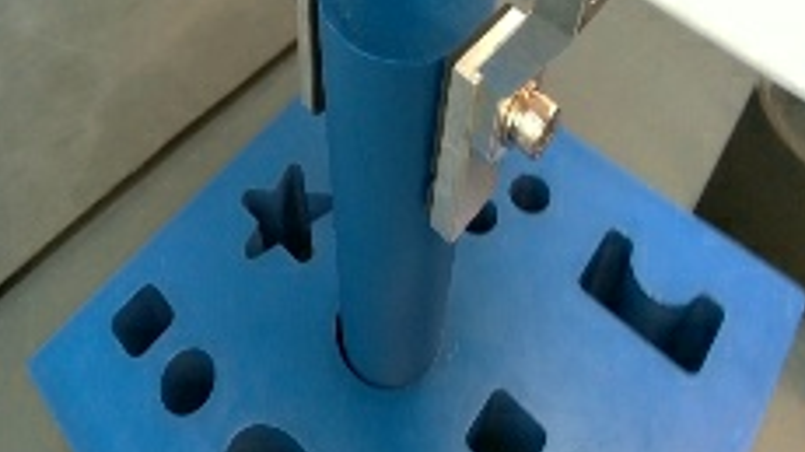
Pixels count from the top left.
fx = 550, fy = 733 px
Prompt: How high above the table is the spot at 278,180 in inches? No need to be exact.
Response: 2 in.

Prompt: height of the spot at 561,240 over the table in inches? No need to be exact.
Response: 2 in.

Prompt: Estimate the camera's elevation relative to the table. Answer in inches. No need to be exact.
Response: 10 in.

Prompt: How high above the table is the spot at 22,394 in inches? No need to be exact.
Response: 0 in.

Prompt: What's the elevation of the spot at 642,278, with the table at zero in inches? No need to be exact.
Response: 2 in.

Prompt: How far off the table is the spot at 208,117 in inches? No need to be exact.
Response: 0 in.

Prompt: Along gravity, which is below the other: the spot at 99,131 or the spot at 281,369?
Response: The spot at 99,131.

